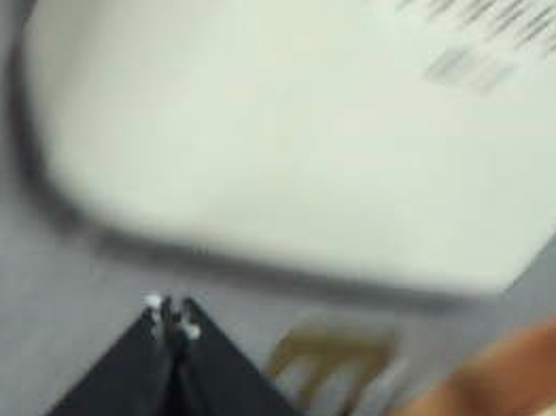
- Distance of point <270, 283> from the lens in cm? Answer in a sentence.
- Point <270, 283> appears at a camera distance of 41.2cm.
- Distance of point <164, 96> from the lens in cm? Answer in a sentence.
- Point <164, 96> appears at a camera distance of 33.2cm.
- Distance of point <240, 332> from the lens in cm? Answer in a sentence.
- Point <240, 332> appears at a camera distance of 38.6cm.
- Distance of point <232, 351> from the lens in cm? Answer in a sentence.
- Point <232, 351> appears at a camera distance of 11.6cm.
- Distance of point <132, 374> from the lens in cm? Answer in a sentence.
- Point <132, 374> appears at a camera distance of 10.7cm.
- Distance of point <342, 213> from the lens in cm? Answer in a sentence.
- Point <342, 213> appears at a camera distance of 38.4cm.
- Looking at this photo, what's the depth of point <378, 18> in cm? Answer in a sentence.
- In camera coordinates, point <378, 18> has a depth of 32.5cm.
- Estimate the true distance between point <270, 283> and point <378, 18>. In cm, please. Answer in a sentence.
- distance from point <270, 283> to point <378, 18> is roughly 13.4cm
